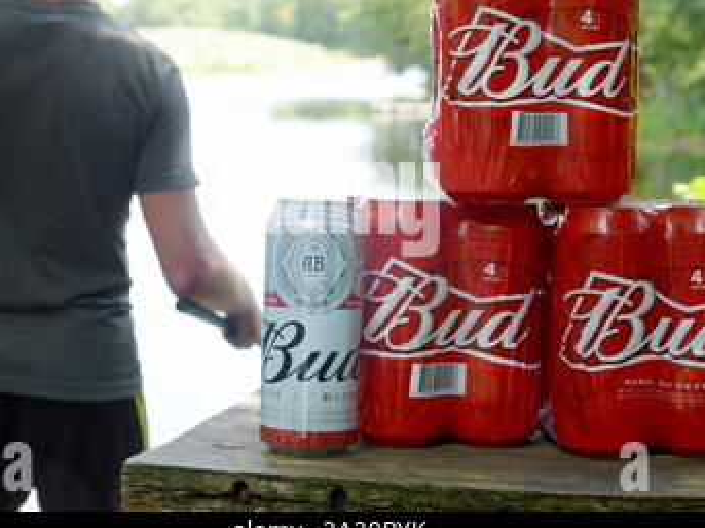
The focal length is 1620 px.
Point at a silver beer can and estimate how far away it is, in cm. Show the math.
Position in the image: (311, 329)
Edges: (309, 455), (313, 202)
Size in the image = √((313 − 309)² + (455 − 202)²) = 253 px
Actual size ≈ 16.8 cm
Depth = focal length × actual size / size in the image = 1620 × 16.8 / 253 = 107.6 cm
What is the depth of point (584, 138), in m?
1.11
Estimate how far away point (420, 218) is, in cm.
109.7
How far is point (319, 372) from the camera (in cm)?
107.1
